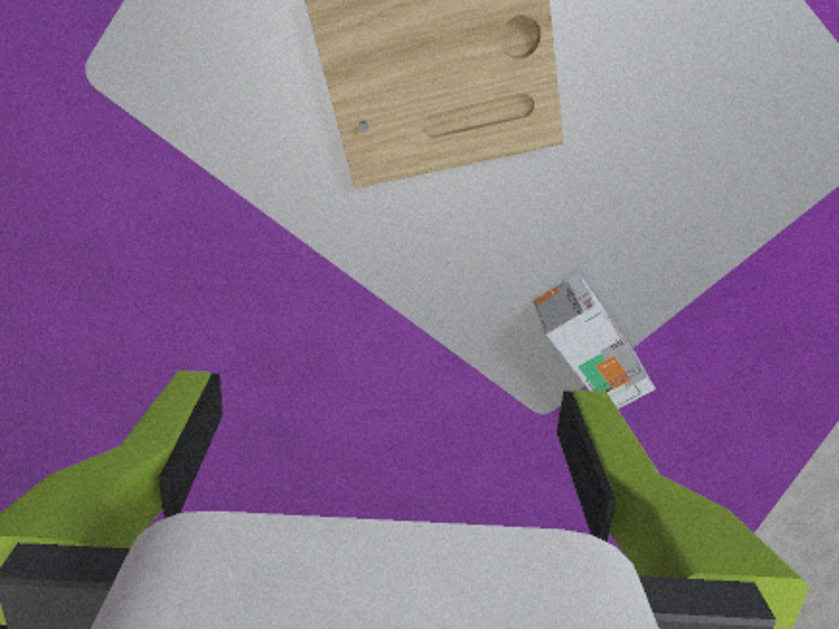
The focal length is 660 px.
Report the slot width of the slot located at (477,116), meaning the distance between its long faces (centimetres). 1.6
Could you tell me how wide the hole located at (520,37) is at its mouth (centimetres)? 2.6
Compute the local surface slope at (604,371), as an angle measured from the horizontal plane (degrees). 0
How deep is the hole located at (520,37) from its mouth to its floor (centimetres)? 1.1
